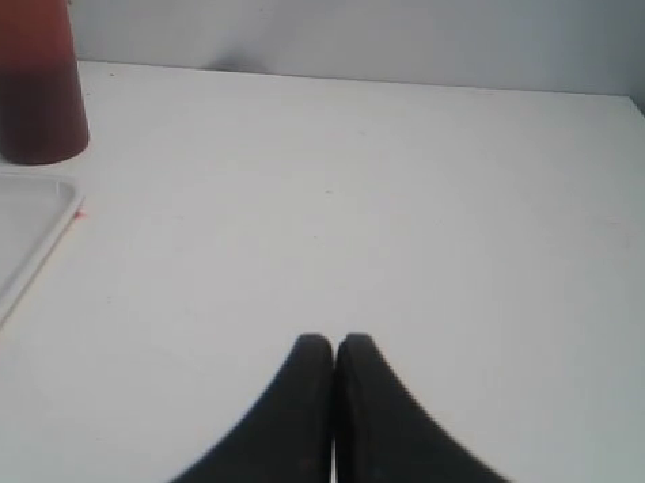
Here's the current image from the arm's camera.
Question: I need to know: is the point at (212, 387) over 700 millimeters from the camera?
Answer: no

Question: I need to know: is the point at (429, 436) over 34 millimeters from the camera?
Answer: yes

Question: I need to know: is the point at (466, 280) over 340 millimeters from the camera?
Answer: yes

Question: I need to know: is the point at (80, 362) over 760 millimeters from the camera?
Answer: no

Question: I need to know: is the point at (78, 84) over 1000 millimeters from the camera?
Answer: no

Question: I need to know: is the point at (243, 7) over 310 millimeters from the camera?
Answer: yes

